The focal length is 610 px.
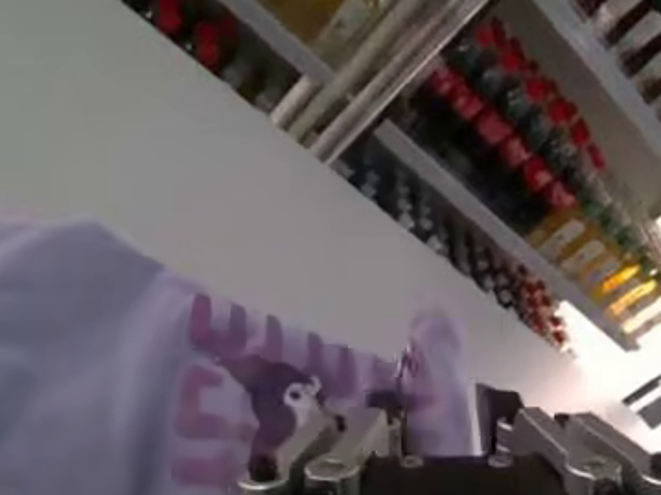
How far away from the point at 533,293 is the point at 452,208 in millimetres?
295

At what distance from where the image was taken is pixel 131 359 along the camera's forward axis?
0.905ft

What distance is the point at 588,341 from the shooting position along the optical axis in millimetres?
1599

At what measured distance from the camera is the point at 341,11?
1005 millimetres

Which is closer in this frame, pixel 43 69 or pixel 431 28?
pixel 43 69

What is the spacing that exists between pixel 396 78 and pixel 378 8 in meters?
0.147

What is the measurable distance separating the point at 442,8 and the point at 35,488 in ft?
2.773

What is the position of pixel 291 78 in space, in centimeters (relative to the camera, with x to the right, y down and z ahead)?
(-7.4, -34.1, 124.9)

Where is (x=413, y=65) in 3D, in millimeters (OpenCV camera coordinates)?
(128, -277, 918)

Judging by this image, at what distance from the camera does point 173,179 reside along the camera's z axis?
395 millimetres

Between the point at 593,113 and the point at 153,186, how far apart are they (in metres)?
1.357

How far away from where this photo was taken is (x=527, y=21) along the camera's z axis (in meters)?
1.317

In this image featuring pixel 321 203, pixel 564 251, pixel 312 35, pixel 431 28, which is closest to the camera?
pixel 321 203

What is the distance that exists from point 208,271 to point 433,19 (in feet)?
2.225

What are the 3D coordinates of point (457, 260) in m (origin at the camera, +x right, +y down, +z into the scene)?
(0.287, 0.029, 1.343)

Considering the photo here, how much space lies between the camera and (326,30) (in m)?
1.021

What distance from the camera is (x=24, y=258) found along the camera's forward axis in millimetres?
268

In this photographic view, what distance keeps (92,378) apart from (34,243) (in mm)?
63

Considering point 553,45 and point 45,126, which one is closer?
point 45,126

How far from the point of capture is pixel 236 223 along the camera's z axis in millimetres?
412

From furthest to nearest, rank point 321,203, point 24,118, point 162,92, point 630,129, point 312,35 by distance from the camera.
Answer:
point 630,129 → point 312,35 → point 321,203 → point 162,92 → point 24,118

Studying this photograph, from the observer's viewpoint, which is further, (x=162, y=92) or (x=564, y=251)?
(x=564, y=251)

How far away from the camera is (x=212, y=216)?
1.314 feet
